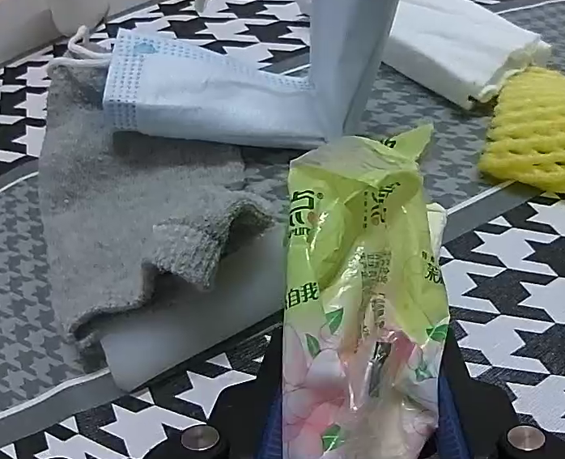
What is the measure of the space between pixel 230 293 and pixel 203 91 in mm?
77

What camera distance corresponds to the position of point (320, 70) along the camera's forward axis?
16.9 centimetres

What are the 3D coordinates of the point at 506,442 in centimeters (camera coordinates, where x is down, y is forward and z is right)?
(3.6, 7.2, 3.6)

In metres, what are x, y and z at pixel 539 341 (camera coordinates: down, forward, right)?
(0.032, 0.125, 0.071)

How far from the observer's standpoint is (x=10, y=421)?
0.426 ft

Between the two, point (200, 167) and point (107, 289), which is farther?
point (200, 167)

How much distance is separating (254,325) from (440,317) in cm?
5.6

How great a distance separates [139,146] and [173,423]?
104 mm

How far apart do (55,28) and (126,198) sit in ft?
0.652

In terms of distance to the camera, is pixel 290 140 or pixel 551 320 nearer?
pixel 551 320

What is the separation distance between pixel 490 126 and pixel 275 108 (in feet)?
0.278

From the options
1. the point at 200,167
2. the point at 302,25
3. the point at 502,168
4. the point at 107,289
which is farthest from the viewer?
the point at 302,25

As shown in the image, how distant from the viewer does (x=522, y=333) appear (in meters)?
0.127

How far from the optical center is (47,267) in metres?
0.166

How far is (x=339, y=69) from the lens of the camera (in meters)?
0.159

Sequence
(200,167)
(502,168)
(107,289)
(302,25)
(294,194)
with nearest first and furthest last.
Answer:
(294,194) → (107,289) → (502,168) → (200,167) → (302,25)

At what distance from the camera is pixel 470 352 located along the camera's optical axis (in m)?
0.127

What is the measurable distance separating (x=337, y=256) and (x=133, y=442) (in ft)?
0.252

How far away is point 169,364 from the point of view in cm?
13.2

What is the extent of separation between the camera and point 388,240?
0.111 meters

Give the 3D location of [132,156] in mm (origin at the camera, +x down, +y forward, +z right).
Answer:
(-27, 182, -58)

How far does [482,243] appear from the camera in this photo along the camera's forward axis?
0.487 ft

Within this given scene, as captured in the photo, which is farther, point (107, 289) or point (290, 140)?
point (290, 140)
